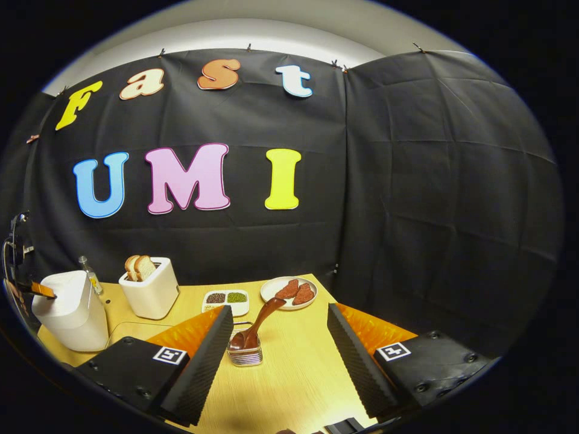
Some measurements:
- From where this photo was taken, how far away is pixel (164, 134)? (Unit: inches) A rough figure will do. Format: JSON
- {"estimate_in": 23}
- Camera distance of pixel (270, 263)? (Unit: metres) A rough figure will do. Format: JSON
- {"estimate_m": 0.87}
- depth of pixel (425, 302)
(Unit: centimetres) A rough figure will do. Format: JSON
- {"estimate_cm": 58}
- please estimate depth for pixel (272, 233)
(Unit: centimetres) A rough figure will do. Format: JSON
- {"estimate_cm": 86}
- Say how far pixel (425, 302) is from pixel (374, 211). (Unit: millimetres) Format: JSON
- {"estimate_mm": 542}
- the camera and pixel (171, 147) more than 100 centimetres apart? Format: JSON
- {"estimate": false}
